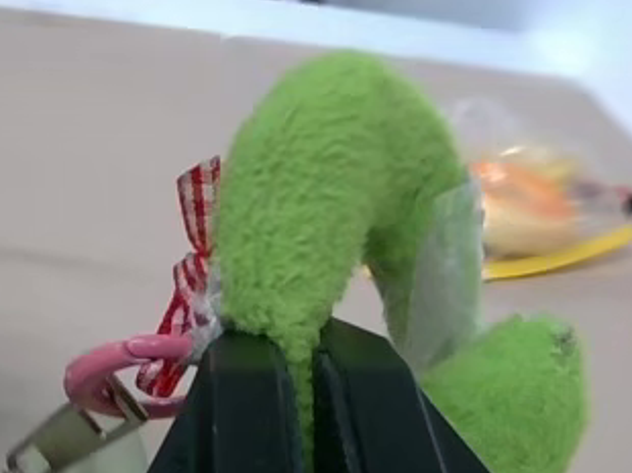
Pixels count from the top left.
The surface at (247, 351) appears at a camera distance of 8.3 centimeters.
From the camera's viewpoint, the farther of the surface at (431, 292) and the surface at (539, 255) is the surface at (539, 255).
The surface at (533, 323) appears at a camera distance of 12.4 centimeters.
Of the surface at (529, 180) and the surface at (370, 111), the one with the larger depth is the surface at (529, 180).
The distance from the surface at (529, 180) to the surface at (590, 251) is 6.7 centimeters.
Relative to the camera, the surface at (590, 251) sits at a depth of 58.6 centimeters.
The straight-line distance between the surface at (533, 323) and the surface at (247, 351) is 5.7 centimeters.
